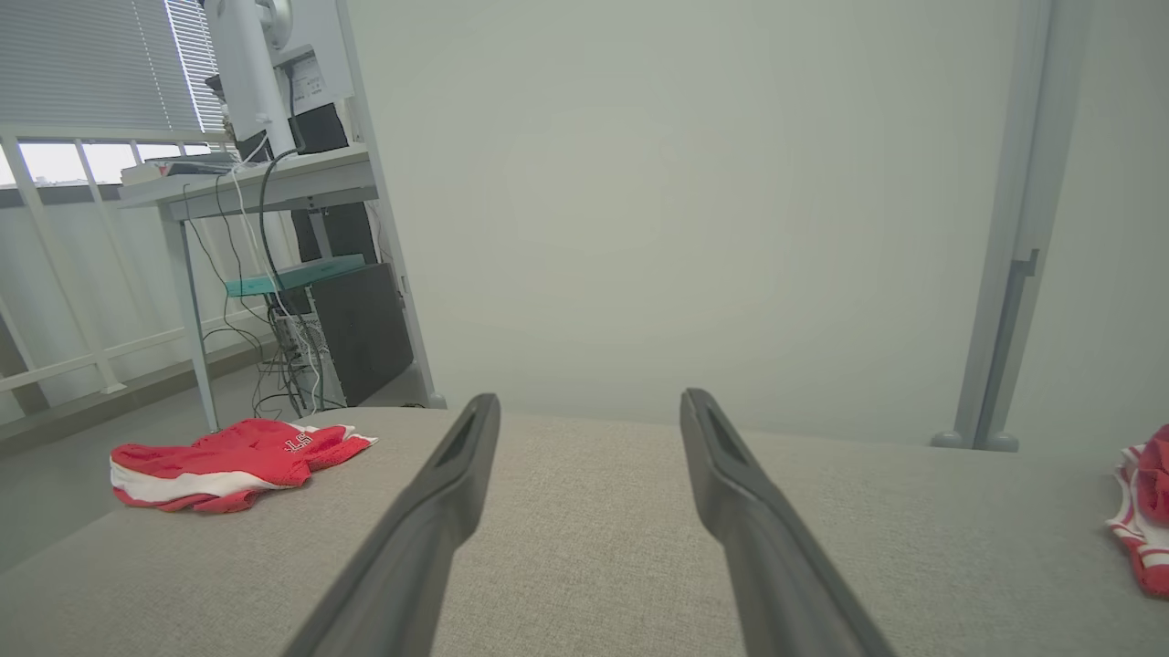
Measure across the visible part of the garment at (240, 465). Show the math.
Real size: about 29.1 cm
Edges: (113, 492), (375, 438)
Size in pixels = sqrt((375 - 113)^2 + (492 - 438)^2) = 268 px
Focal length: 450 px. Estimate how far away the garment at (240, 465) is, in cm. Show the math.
Distance = focal length * real size / size in pixels = 450 * 29.1 / 268 = 48.9 cm
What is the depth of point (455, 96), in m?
0.73
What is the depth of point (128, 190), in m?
1.12
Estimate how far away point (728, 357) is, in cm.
72.3
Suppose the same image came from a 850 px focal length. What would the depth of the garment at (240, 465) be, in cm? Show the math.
Distance = focal length * real size / size in pixels = 850 * 29.1 / 268 = 92.3 cm
